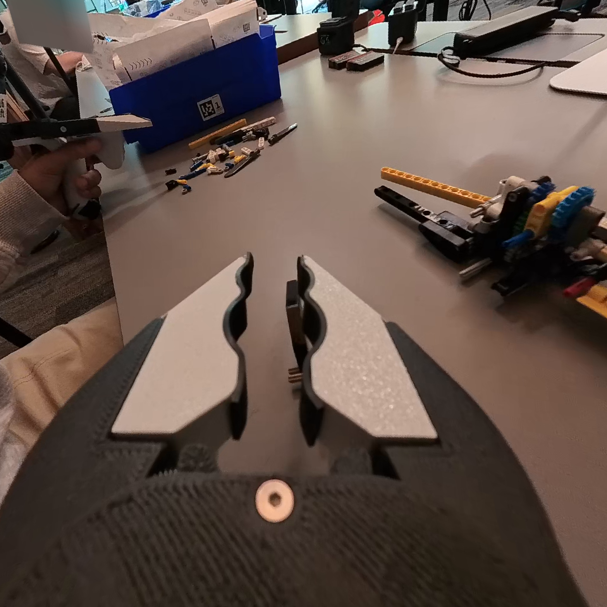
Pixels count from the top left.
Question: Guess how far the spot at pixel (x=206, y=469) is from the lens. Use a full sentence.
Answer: The camera sees the spot at pixel (x=206, y=469) at a depth of 5.8 centimetres.

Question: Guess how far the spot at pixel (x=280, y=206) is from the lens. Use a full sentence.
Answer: The camera sees the spot at pixel (x=280, y=206) at a depth of 32.1 centimetres.

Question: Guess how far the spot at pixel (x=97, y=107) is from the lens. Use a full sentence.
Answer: The camera sees the spot at pixel (x=97, y=107) at a depth of 69.0 centimetres.

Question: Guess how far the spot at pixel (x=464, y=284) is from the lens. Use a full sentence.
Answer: The camera sees the spot at pixel (x=464, y=284) at a depth of 21.9 centimetres.

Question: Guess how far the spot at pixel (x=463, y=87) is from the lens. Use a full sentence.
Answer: The camera sees the spot at pixel (x=463, y=87) at a depth of 41.6 centimetres.

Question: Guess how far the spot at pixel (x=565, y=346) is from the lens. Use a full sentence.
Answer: The camera sees the spot at pixel (x=565, y=346) at a depth of 18.3 centimetres.

